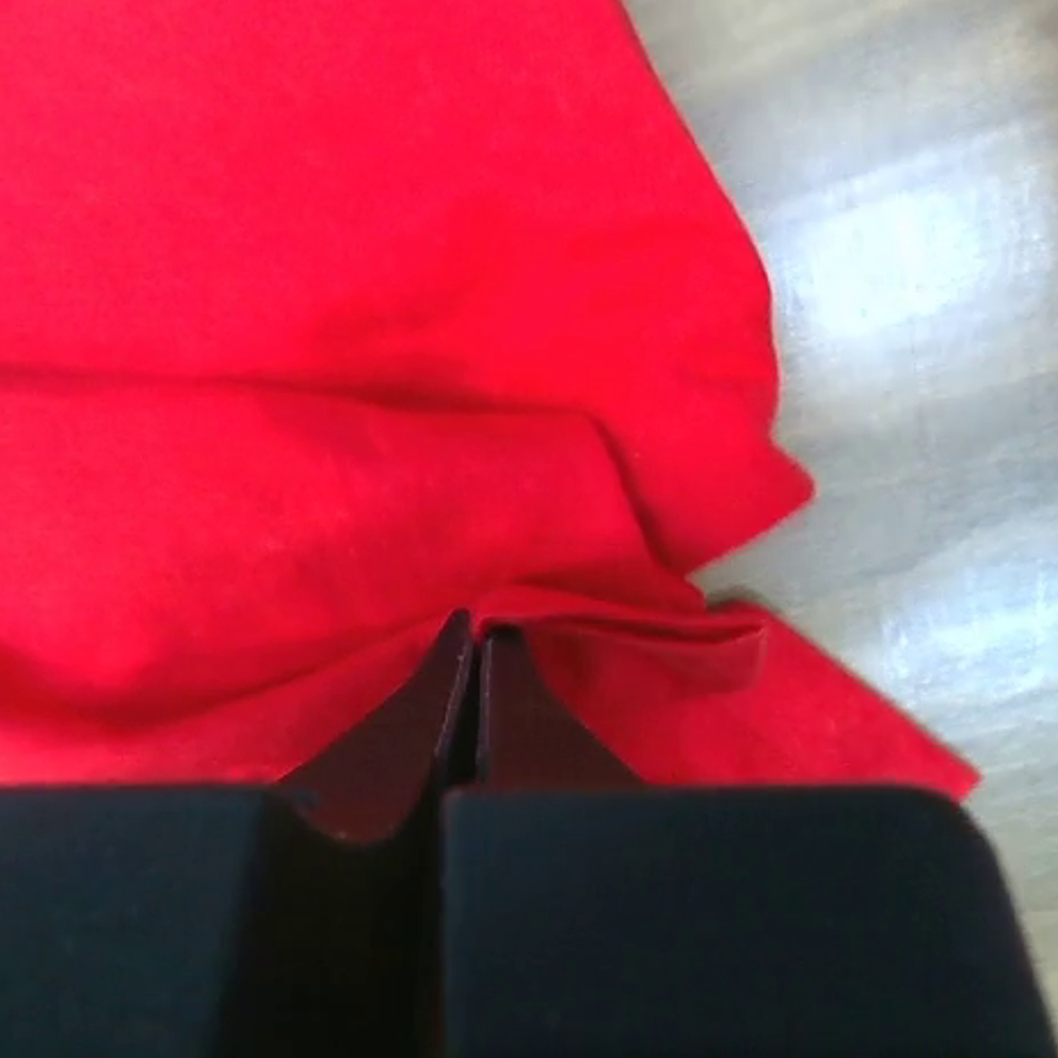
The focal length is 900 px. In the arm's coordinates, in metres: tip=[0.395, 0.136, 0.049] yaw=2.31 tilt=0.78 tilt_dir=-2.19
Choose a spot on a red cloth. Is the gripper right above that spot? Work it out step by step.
Red cloth: at (254, 316)
Spot straight below the gripper: (503, 611)
Gap right in the picture ≈ -0.046 m
Gap up in the picture ≈ 0.054 m
Picture right, in the arm's axes = (cos(yaw), sin(yaw)) = (cos(2.31), sin(2.31)) = (-0.674, 0.739)
Picture up, in the arm's axes = (-sin(yaw), cos(yaw)) = (-0.739, -0.674)
Move = gap right × picture right + gap up × picture up = -0.046 × (-0.674, 0.739) + 0.054 × (-0.739, -0.674) = (-0.009, -0.070) m
Goal = tip + move = (0.395, 0.136) + (-0.009, -0.070) = (0.386, 0.066) m
Distance to move = √((-0.009)² + (-0.070)²) = 0.071 m
Lined up (within 0.02 m)? 0.071 ≥ 0.02, so no
